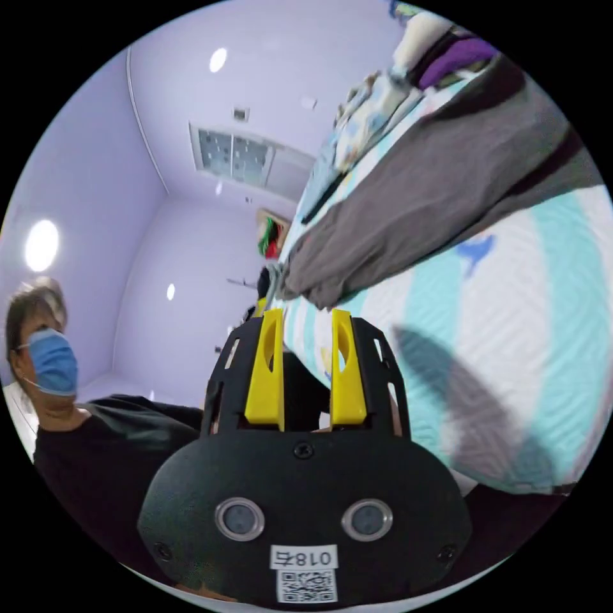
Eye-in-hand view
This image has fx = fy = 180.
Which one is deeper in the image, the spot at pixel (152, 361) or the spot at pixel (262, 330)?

the spot at pixel (152, 361)

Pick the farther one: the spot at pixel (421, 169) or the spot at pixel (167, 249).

the spot at pixel (167, 249)

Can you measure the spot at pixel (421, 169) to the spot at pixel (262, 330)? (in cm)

~30 centimeters

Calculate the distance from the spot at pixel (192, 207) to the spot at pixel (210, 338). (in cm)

~233 centimeters

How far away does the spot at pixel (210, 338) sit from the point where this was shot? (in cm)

~266 centimeters

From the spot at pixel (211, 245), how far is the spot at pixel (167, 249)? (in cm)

~83 centimeters

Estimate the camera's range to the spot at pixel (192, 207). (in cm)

~256 centimeters

